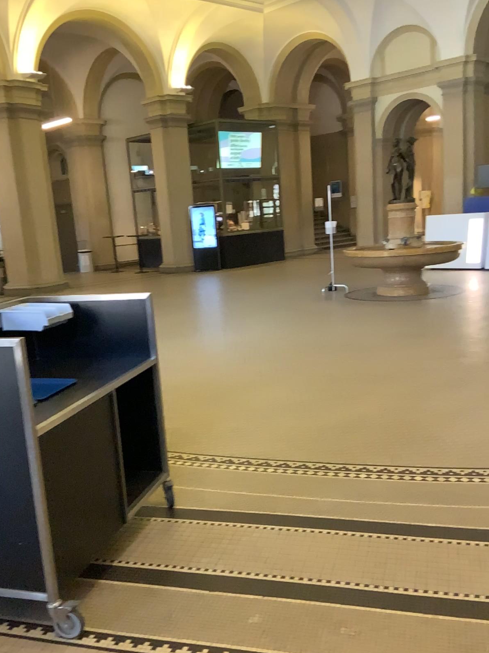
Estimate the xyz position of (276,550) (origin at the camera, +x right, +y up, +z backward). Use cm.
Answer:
(15, -105, -306)

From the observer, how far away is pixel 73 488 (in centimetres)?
269

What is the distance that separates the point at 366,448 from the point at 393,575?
150 cm

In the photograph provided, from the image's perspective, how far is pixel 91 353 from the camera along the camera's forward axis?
140 inches

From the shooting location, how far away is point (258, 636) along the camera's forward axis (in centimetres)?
243

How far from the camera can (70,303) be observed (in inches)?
142

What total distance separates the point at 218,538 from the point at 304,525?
1.45 ft

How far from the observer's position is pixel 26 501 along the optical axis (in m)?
2.46

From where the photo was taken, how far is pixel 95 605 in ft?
8.83

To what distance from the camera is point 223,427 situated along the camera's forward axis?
4779 mm

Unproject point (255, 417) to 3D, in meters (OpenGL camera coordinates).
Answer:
(0.08, -0.69, -4.92)

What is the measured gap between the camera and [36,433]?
2.42 m

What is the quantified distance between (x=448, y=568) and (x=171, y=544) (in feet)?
4.20

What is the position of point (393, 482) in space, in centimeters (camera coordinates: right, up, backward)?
(85, -89, -373)

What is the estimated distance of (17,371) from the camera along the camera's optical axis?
235cm
